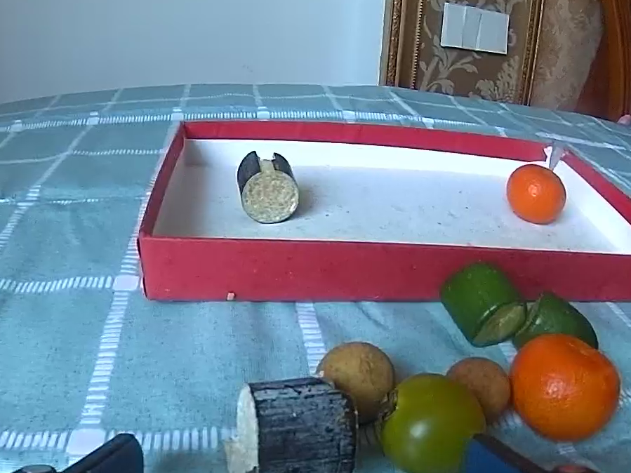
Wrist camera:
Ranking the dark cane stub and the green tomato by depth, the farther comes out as the dark cane stub.
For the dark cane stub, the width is 0.03 m.
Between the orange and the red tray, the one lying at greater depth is the orange.
